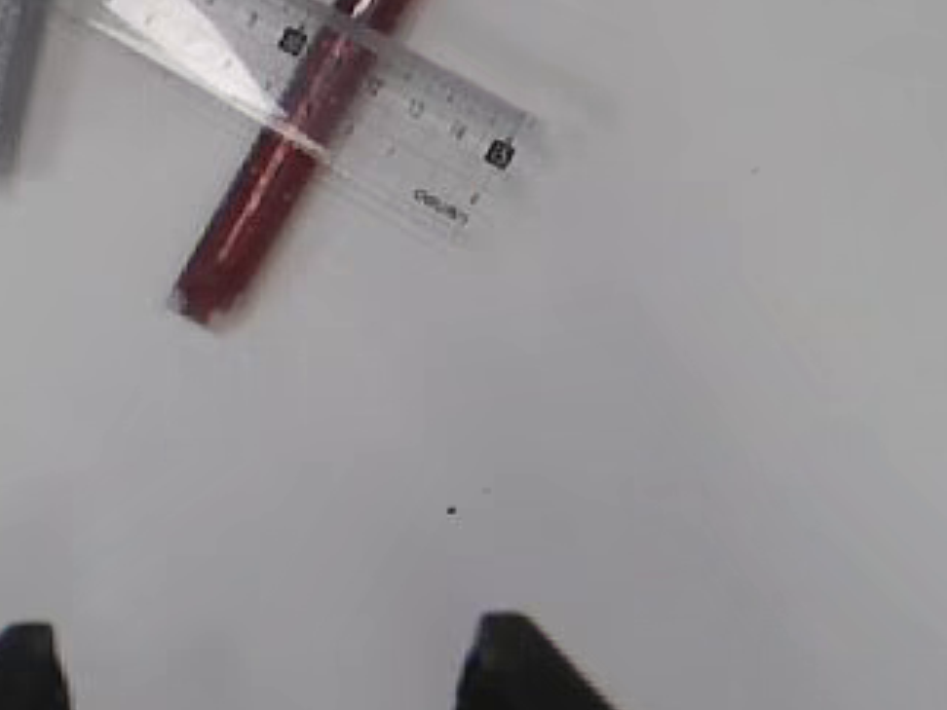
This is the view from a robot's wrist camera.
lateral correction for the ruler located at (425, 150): Right.
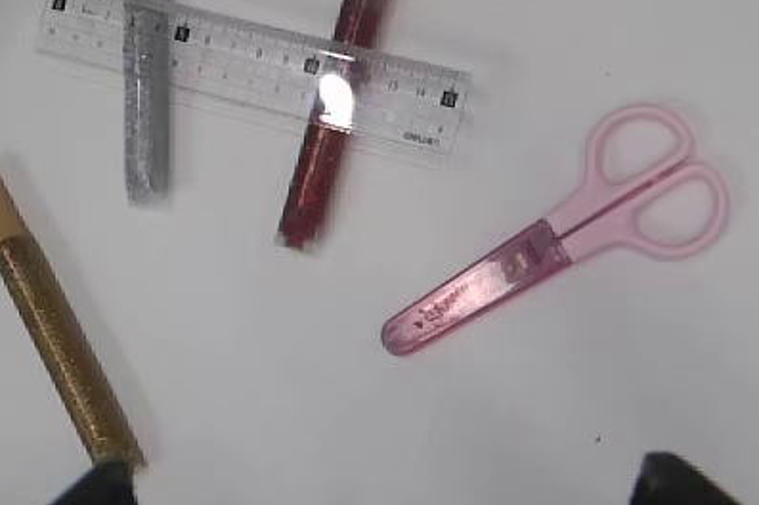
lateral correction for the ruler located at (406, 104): Right.
